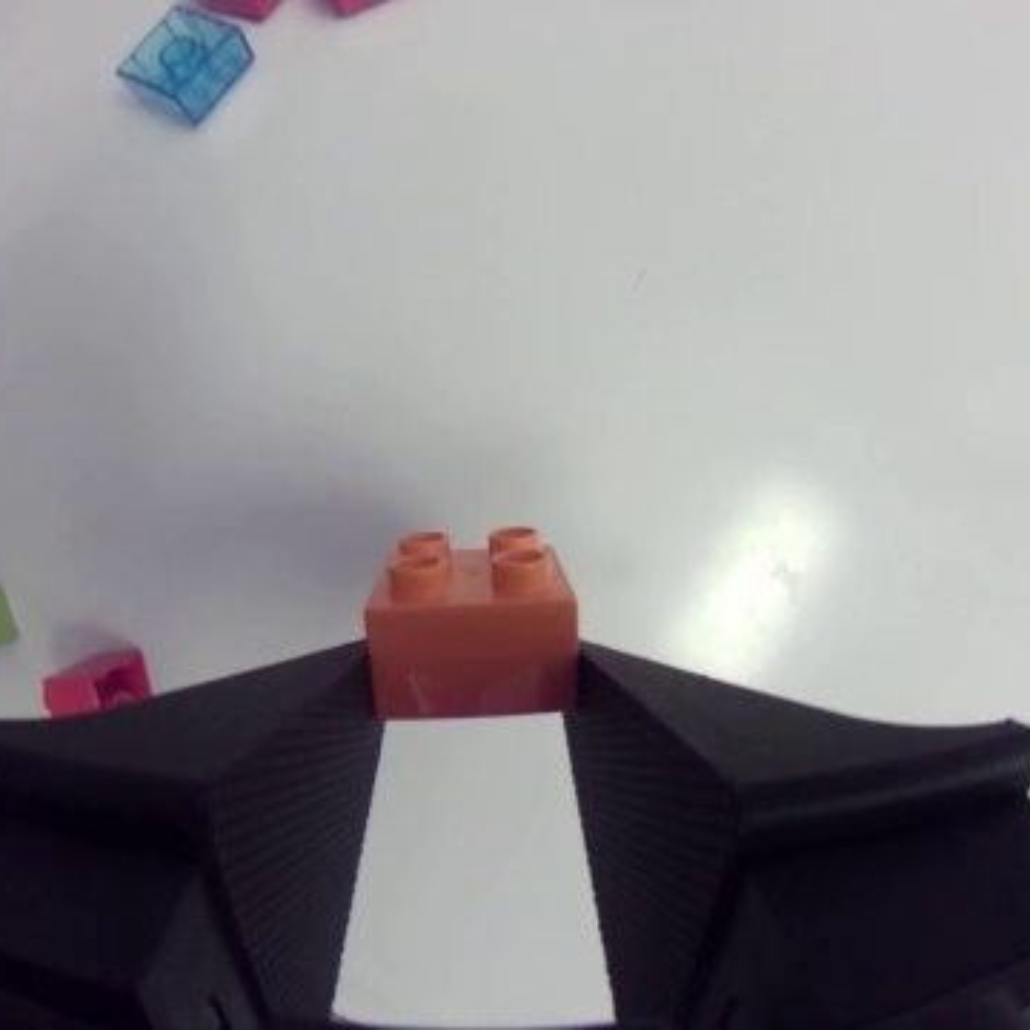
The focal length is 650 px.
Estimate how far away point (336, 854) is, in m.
0.074
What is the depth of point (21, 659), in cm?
17.9
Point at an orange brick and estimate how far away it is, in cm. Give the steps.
Location: (473, 610)
Edges: (367, 628), (576, 617)
Span in the image = sqrt((576 - 367)^2 + (628 - 617)^2) = 209 px
Physical span: about 3.1 cm
Depth = focal length * physical span / span in the image = 650 * 3.1 / 209 = 9.6 cm
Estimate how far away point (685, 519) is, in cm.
18.0
